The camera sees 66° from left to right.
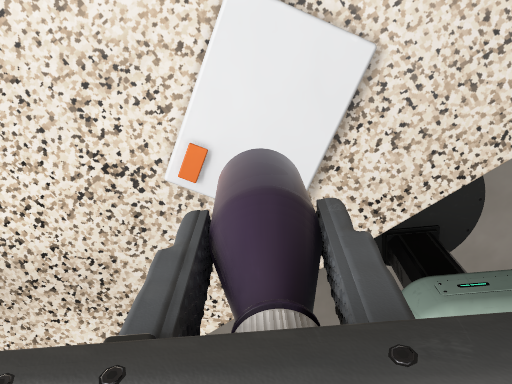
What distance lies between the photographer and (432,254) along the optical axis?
102.4cm

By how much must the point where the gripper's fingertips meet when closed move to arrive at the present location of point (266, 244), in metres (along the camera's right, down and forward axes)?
(0.000, 0.002, -0.044)

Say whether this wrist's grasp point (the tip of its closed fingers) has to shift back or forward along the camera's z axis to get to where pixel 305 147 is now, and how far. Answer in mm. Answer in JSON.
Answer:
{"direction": "forward", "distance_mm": 187}

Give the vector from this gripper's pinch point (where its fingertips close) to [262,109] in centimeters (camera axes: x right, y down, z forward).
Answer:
(0.2, -8.5, 17.4)

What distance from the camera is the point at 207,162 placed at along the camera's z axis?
0.356 meters

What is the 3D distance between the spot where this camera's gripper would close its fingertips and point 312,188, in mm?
219

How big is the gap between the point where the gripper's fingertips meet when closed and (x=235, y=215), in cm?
3.1

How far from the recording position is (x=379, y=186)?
14.71 inches

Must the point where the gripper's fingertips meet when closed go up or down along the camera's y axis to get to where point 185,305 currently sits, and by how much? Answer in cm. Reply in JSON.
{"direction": "down", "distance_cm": 1.8}

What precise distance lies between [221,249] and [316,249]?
32 mm

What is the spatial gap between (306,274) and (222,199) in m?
0.051

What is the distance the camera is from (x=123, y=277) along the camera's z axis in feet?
1.367

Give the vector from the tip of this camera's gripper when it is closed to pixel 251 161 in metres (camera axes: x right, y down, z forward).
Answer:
(-0.006, -0.028, 0.012)

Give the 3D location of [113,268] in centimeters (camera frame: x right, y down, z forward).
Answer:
(-15.0, 8.1, 41.2)

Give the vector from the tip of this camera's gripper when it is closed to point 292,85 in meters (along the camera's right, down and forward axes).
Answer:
(0.027, -0.104, 0.166)

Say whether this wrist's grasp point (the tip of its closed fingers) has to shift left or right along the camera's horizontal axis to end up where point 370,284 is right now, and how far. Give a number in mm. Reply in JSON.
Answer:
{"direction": "right", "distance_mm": 27}

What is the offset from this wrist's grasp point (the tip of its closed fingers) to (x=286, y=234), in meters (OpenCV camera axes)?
(0.006, 0.000, -0.040)

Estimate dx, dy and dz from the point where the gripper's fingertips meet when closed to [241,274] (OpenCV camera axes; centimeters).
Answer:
(-0.8, 1.0, -5.0)

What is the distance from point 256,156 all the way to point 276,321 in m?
0.102

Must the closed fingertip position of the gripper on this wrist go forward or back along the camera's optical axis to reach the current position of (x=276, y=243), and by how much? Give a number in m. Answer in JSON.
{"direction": "back", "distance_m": 0.044}
